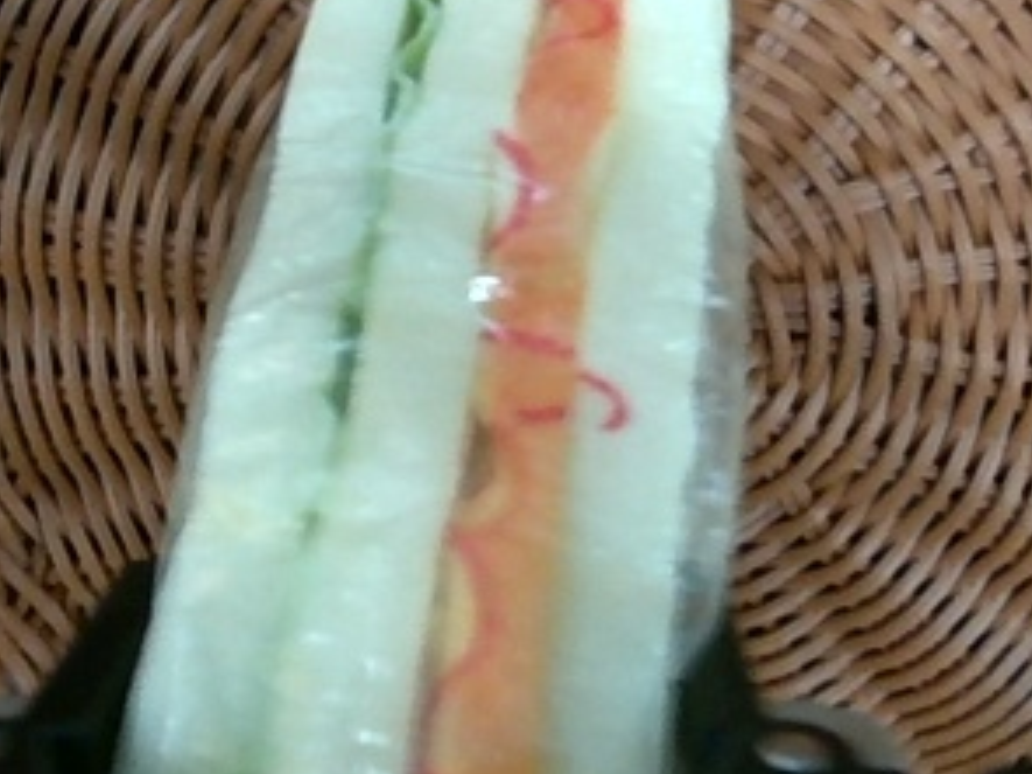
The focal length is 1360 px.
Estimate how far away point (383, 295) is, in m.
0.138
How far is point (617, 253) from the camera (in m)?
0.141
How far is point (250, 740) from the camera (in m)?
0.119
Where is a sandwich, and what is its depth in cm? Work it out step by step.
Position in the image: (449, 488)
Edges: (209, 364), (740, 456)
Span in pixels = √((740 - 209)² + (456 - 364)²) = 539 px
Actual span ≈ 5.4 cm
Distance from the camera = focal length × actual span / span in pixels = 1360 × 5.4 / 539 = 13.6 cm
